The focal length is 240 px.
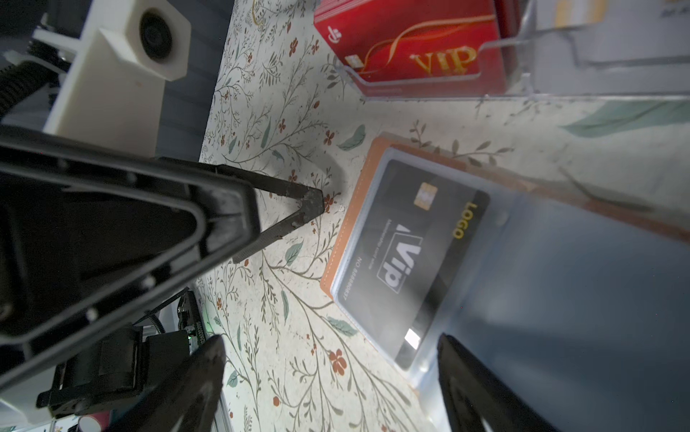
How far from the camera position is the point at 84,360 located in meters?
0.273

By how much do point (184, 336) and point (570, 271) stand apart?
17.21 inches

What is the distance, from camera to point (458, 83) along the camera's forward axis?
0.370ft

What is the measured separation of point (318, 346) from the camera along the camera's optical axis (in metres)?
0.179

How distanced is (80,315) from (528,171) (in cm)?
15.4

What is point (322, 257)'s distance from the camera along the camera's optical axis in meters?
0.188

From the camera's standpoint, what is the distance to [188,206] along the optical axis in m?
0.062

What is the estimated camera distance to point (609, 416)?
70 millimetres

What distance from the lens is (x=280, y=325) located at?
21.9cm

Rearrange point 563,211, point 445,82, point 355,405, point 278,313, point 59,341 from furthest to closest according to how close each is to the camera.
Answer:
point 278,313 → point 355,405 → point 445,82 → point 563,211 → point 59,341

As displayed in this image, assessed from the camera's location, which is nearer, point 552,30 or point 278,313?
point 552,30

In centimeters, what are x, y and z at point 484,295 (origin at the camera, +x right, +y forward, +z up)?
(6.0, 9.5, -3.1)

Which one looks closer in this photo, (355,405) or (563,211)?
(563,211)

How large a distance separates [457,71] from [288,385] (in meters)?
0.232

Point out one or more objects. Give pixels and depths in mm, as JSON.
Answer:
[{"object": "glossy black card", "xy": [410, 254], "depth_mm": 119}]

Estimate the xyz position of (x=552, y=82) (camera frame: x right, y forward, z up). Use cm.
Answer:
(8.2, 9.0, 4.4)

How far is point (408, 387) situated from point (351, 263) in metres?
0.066

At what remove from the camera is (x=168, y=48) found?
12.5cm
